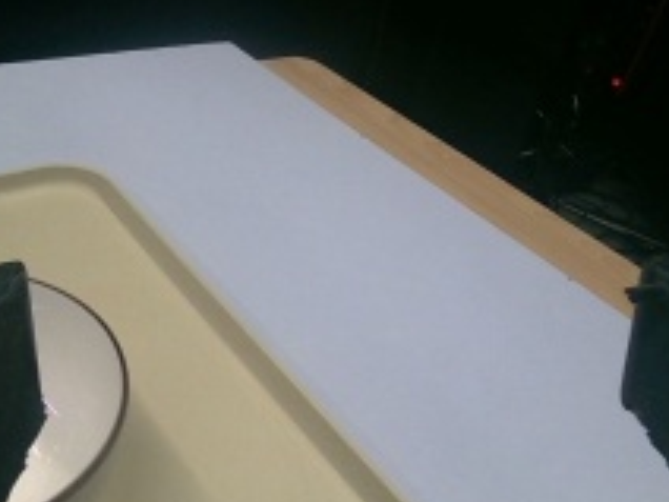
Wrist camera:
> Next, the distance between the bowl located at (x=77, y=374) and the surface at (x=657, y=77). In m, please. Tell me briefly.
They're about 2.012m apart.
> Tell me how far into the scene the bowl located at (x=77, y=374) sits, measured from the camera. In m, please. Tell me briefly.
That's 0.223m.
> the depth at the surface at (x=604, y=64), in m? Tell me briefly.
Approximately 1.991m.
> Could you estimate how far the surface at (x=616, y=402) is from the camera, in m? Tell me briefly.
0.371m, roughly.
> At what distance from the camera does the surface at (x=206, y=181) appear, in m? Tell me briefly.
Close to 0.456m.
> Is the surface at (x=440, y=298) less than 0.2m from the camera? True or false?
false
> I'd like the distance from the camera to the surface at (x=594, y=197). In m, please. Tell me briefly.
Close to 2.094m.
